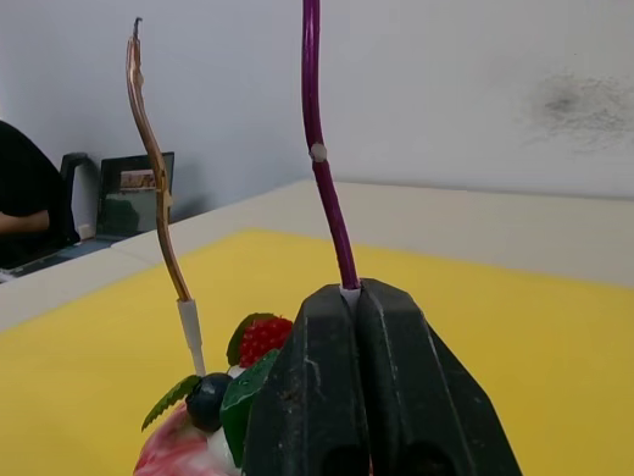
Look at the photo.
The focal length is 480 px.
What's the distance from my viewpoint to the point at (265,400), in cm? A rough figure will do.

Maybe 6 cm.

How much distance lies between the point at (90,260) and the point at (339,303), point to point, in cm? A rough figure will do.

About 58 cm.

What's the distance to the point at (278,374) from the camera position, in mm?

I'd estimate 68 mm.

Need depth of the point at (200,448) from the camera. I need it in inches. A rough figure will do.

It's roughly 5 in from the lens.

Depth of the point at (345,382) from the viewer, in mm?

I'd say 64 mm.

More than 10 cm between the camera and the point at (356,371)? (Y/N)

N

